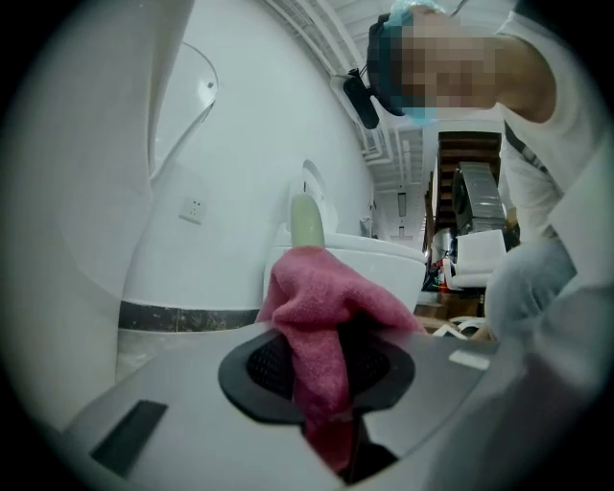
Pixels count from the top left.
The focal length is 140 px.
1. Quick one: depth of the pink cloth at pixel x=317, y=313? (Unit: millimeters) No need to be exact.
The pink cloth at pixel x=317, y=313 sits about 76 mm away.
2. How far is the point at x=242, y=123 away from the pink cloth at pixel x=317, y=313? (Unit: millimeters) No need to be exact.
roughly 803 mm
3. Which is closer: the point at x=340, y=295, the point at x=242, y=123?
The point at x=340, y=295.
